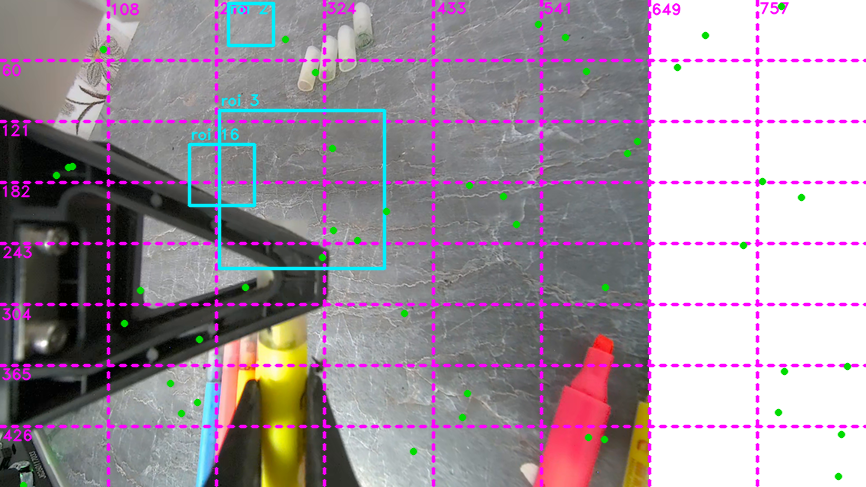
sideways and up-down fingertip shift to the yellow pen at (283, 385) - Right: 0 cm, then up: 1 cm.
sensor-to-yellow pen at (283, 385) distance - 9 cm.
